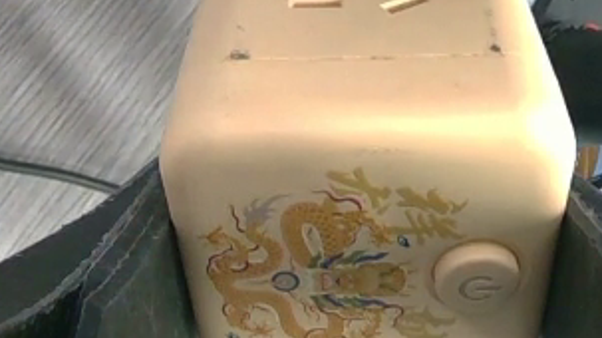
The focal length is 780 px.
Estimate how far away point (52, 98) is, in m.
0.23
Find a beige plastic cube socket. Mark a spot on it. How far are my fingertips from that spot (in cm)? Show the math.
Where the fingertips would meet: at (367, 167), depth ≈ 14.9 cm
Beige plastic cube socket: at (368, 142), depth ≈ 10.1 cm
Ahead = object depth - fingertip depth = 10.1 - 14.9 = -4.8 cm
Right of the fingertips ≈ 0.1 cm
Down from the fingertips ≈ -0.9 cm
Total distance = √(ahead² + right² + down²) = √((-4.8)² + 0.1² + (-0.9)²) = 4.9 cm
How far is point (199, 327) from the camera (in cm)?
12.0
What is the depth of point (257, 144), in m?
0.10
